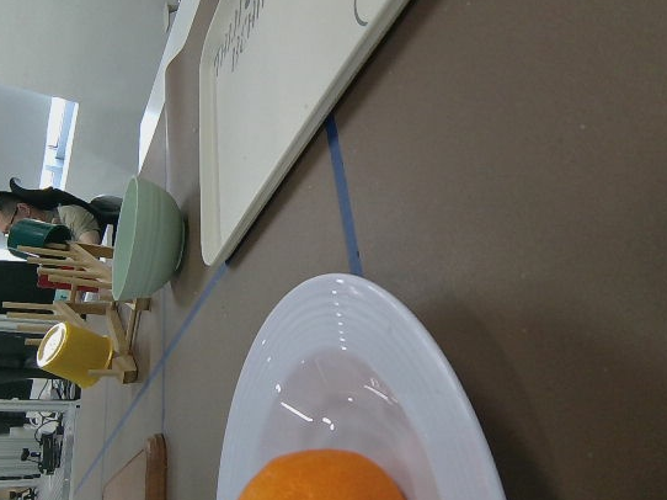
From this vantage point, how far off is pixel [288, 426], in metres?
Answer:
0.273 metres
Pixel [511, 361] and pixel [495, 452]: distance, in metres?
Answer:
0.030 metres
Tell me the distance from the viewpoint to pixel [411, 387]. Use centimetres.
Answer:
17.3 centimetres
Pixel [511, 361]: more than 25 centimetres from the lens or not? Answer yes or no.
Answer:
No
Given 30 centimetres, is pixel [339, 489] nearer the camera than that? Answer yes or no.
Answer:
Yes
